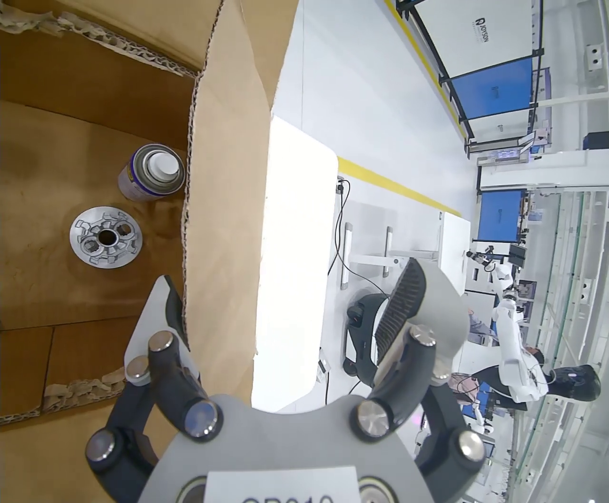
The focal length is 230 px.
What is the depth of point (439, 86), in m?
2.85
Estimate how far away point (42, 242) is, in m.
0.23
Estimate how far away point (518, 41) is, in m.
1.99
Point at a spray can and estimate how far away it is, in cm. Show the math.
Location: (155, 173)
Edges: (140, 148), (159, 198)
Size in the image = sqrt((159 - 140)^2 + (198 - 148)^2) = 53 px
Physical size ≈ 5.2 cm
Depth = focal length * physical size / size in the image = 230 * 5.2 / 53 = 22.6 cm
